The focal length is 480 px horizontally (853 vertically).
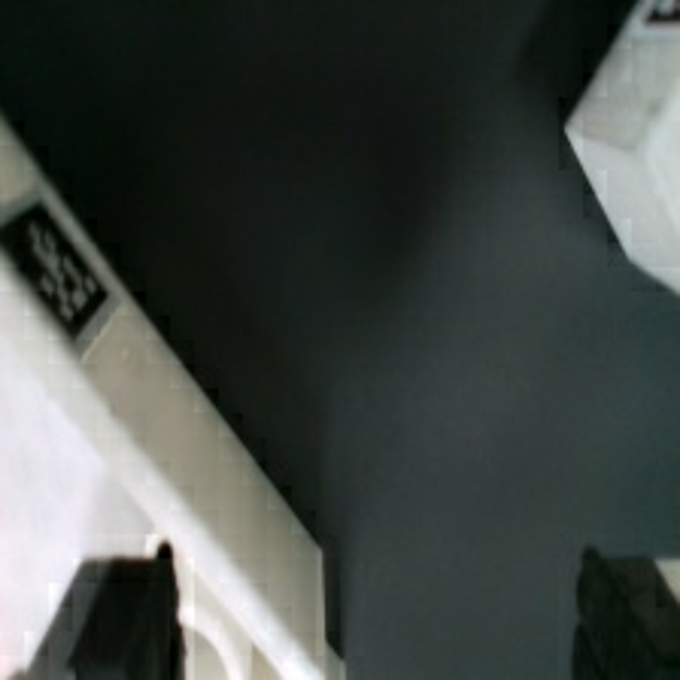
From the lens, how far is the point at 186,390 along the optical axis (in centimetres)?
12.9

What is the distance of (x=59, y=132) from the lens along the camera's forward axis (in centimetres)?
12.0

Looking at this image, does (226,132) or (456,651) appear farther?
(456,651)

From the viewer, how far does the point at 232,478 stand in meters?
0.127

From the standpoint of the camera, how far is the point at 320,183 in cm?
12.8

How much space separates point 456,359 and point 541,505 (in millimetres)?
41

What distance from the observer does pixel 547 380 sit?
0.471ft

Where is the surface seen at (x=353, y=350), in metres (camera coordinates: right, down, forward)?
(0.002, 0.003, 0.137)

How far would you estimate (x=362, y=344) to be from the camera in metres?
0.137

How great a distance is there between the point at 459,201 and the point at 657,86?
1.83 inches

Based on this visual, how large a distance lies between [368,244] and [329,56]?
0.030 m

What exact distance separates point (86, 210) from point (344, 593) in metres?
0.096

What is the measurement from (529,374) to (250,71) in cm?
9.3

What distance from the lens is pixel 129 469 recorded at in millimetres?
103

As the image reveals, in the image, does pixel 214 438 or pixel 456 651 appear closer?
pixel 214 438

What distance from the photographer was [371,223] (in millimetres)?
131

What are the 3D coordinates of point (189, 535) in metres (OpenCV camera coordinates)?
(-0.034, 0.025, 0.107)

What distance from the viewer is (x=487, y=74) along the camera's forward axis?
0.413 ft

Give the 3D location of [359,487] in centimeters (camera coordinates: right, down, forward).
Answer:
(0.4, 2.6, 14.5)

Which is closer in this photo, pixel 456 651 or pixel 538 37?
pixel 538 37
